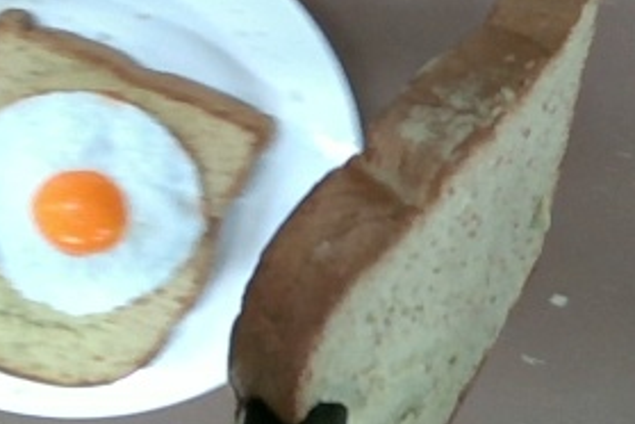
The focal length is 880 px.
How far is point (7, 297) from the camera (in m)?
0.35
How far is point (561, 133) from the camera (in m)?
0.21
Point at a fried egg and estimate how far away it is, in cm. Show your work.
Position in the image: (85, 194)
Opposite edges: (34, 97), (134, 297)
Apparent size = √((134 - 34)² + (297 - 97)²) = 224 px
Real size ≈ 8.8 cm
Distance from the camera = focal length × real size / apparent size = 880 × 8.8 / 224 = 34.6 cm
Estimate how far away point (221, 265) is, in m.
0.37
